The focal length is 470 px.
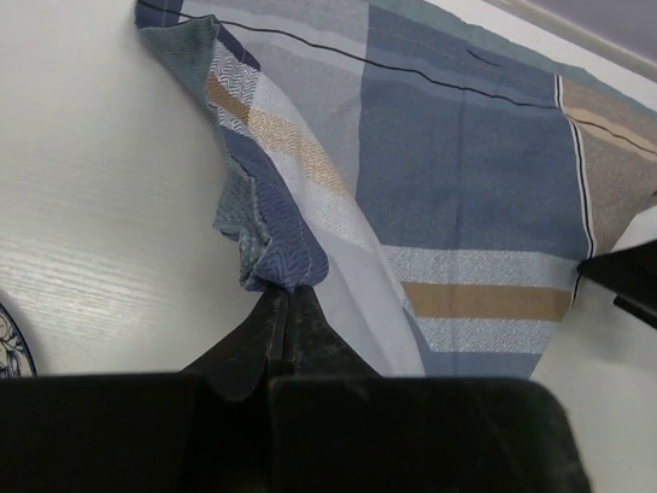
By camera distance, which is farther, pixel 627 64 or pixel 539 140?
pixel 627 64

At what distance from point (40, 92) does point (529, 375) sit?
16.13 inches

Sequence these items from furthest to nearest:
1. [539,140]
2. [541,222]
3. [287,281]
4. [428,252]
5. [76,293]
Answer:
1. [539,140]
2. [541,222]
3. [428,252]
4. [76,293]
5. [287,281]

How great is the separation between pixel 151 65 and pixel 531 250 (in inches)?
12.97

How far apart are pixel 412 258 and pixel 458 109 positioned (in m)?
0.15

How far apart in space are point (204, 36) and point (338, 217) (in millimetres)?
157

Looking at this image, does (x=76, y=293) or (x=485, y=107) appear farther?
(x=485, y=107)

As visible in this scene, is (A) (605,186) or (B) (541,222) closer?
(B) (541,222)

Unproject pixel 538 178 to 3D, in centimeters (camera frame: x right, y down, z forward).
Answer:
(18.5, -6.0, 42.0)

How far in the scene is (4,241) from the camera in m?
0.28

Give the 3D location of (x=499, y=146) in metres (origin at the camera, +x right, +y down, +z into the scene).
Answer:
(0.152, -0.089, 0.422)

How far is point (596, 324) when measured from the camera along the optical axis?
43.4 centimetres

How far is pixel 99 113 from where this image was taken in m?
0.31

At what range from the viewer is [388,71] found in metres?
0.40

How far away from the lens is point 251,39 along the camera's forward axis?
1.160ft

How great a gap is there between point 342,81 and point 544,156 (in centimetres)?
19.7

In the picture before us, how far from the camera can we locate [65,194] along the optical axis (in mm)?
294

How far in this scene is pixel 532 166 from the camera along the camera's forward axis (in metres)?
0.42

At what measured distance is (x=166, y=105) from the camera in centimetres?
32.9

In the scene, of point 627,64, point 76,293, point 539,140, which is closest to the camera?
point 76,293

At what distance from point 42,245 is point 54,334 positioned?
0.182ft

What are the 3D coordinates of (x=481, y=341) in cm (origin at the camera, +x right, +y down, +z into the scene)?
(11.7, 7.3, 36.6)

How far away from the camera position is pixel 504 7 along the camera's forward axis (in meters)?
0.48
